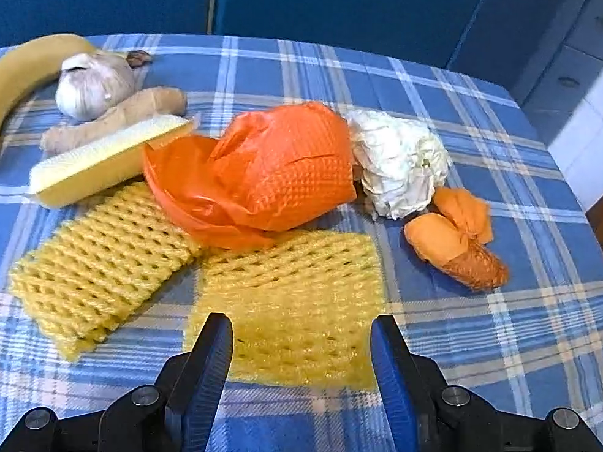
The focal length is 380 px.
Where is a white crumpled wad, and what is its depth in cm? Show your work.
Position in the image: (398, 162)
Edges: (390, 115), (415, 212)
Size in pixels = √((415 - 390)² + (212 - 115)²) = 100 px
True size ≈ 5.3 cm
Depth = focal length · true size / size in pixels = 380 · 5.3 / 100 = 20.1 cm
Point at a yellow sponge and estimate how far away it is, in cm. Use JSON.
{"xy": [111, 158], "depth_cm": 15.2}
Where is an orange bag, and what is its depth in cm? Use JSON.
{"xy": [263, 169], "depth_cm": 16.3}
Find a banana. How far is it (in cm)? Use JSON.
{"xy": [0, 95], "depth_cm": 18.3}
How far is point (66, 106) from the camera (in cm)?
19.4
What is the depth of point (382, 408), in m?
0.148
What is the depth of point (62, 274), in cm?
13.7
